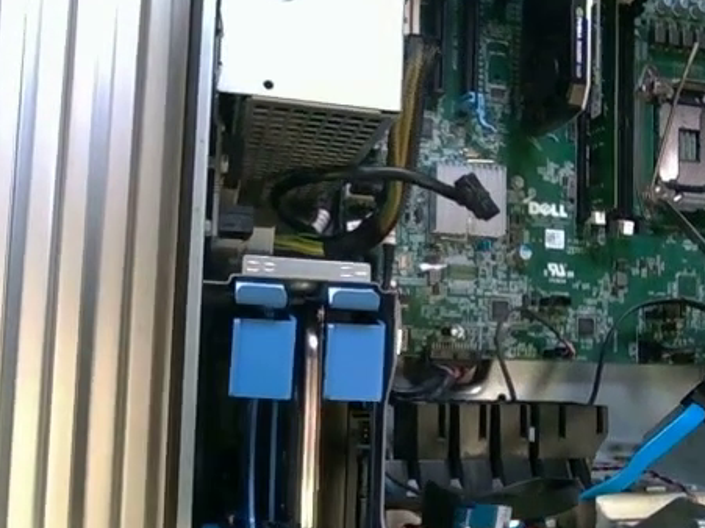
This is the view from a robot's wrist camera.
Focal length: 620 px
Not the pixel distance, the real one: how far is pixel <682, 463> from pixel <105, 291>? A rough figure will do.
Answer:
approximately 33 cm
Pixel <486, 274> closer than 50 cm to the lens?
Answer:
yes
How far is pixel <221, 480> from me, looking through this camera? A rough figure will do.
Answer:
approximately 23 cm
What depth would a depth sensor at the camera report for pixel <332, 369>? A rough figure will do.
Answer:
approximately 21 cm
